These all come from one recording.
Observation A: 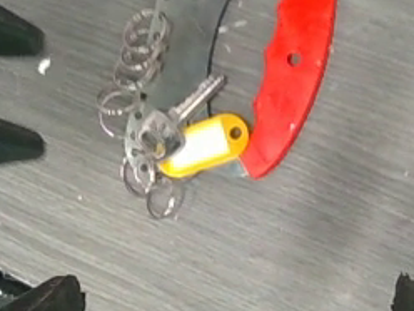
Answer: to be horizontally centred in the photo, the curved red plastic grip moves left.
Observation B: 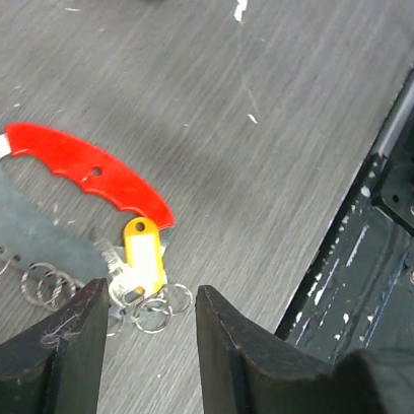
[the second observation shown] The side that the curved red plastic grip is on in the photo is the left.
